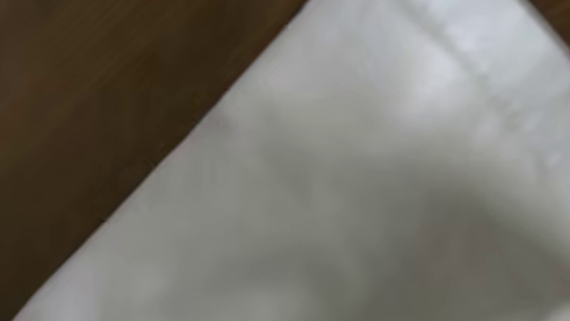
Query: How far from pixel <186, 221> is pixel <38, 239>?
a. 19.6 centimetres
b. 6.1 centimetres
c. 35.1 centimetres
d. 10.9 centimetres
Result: b
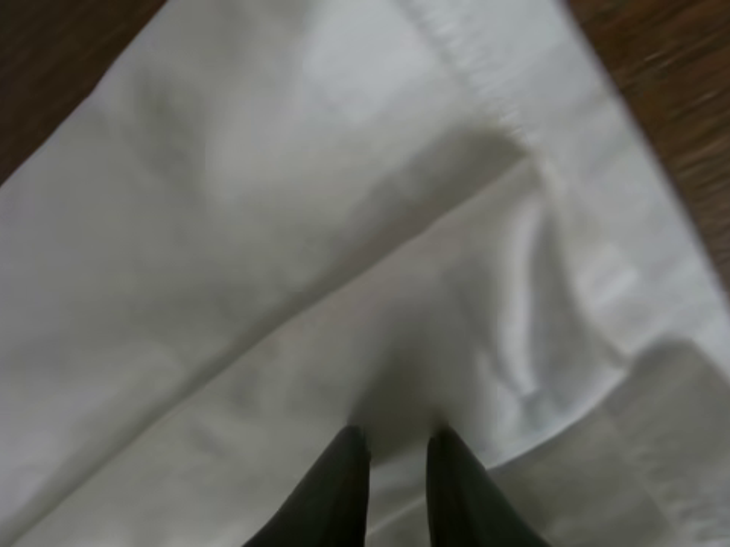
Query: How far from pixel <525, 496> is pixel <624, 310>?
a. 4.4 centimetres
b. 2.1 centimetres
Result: a
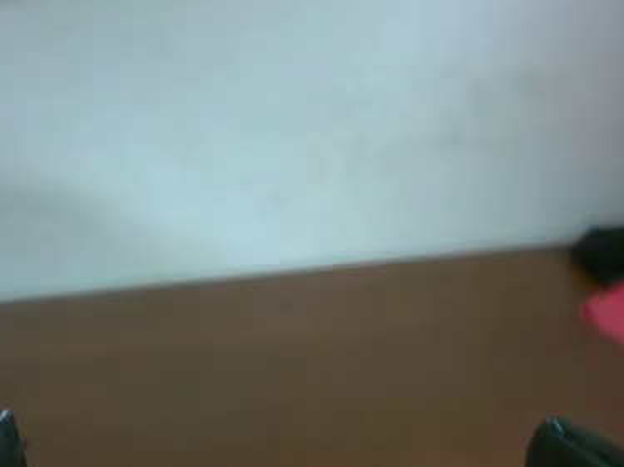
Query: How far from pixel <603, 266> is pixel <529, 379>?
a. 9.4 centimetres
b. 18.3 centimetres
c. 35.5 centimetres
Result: b
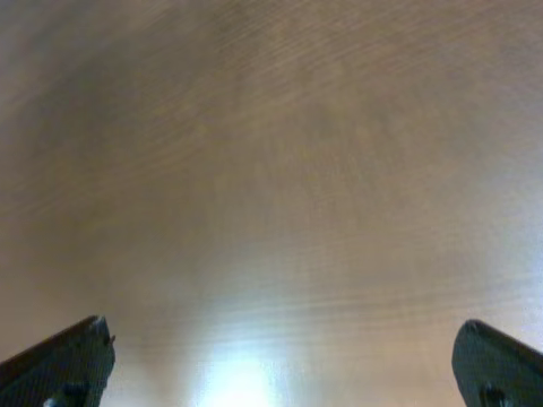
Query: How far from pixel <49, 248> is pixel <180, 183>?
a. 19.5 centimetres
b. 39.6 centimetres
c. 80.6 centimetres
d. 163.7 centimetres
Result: a
